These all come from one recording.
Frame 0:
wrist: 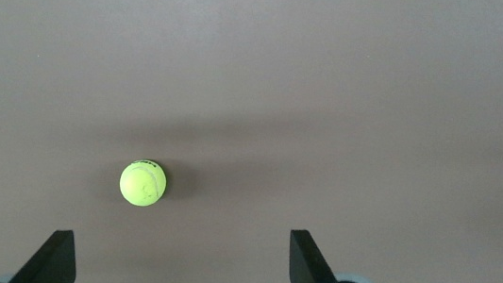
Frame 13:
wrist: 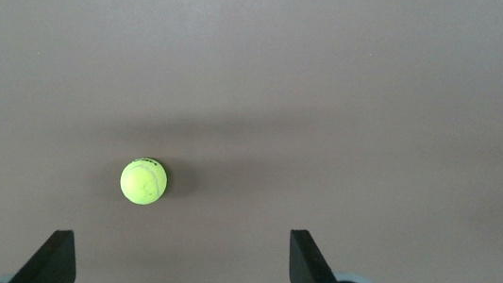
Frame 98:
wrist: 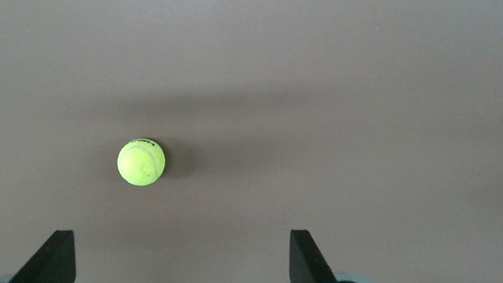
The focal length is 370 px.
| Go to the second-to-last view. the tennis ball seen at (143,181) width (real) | 7 centimeters |
